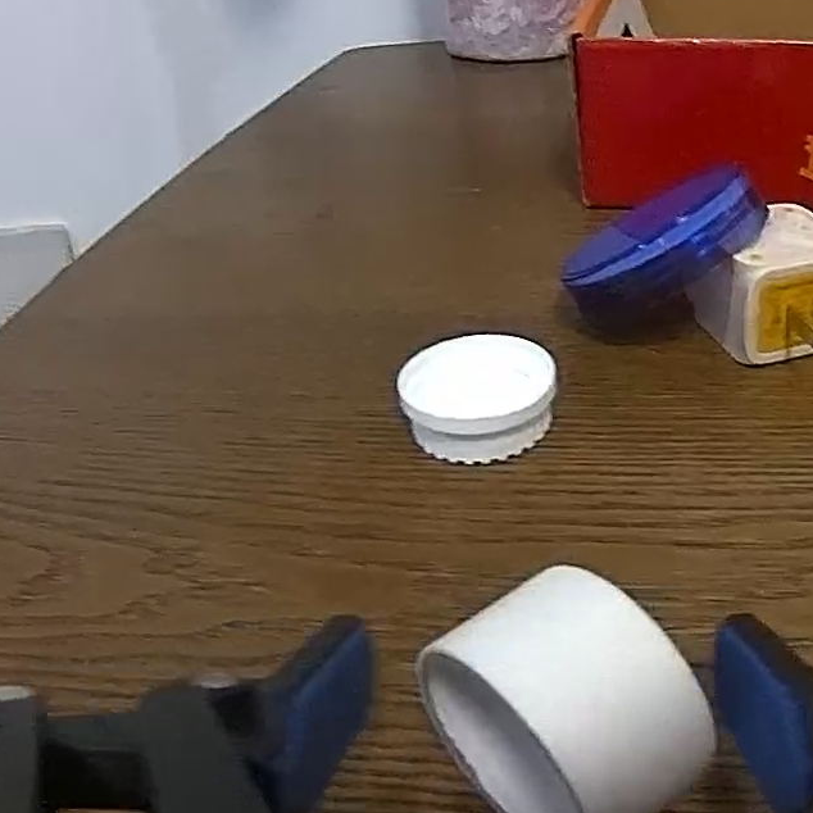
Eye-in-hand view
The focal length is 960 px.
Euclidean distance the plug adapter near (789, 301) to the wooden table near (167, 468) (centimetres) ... 18.0
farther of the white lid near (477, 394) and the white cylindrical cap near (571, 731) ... white lid
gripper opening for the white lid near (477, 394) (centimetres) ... 4.0
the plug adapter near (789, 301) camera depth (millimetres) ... 263
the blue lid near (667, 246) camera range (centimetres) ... 26.0
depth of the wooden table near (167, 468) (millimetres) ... 251
